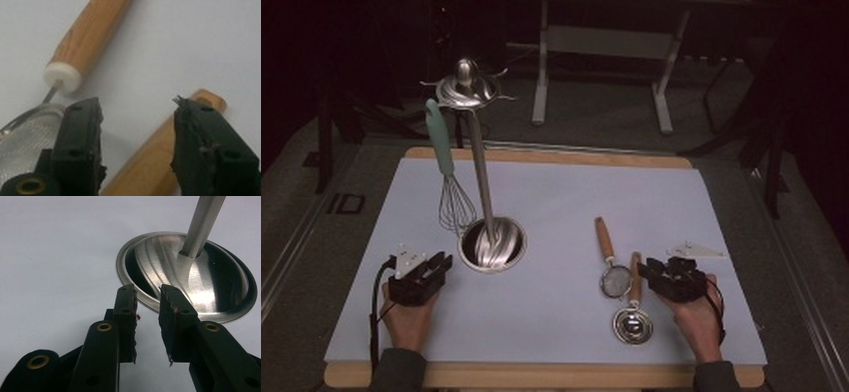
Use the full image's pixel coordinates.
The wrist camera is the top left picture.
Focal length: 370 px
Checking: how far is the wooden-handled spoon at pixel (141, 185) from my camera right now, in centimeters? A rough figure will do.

14 centimeters

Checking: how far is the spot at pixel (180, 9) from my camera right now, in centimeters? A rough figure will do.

22 centimeters

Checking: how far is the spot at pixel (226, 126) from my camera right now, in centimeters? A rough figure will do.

9 centimeters

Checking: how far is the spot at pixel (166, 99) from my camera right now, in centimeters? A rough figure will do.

19 centimeters

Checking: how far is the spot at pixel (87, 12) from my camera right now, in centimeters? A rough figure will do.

19 centimeters

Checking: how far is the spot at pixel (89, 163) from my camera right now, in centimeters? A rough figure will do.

8 centimeters

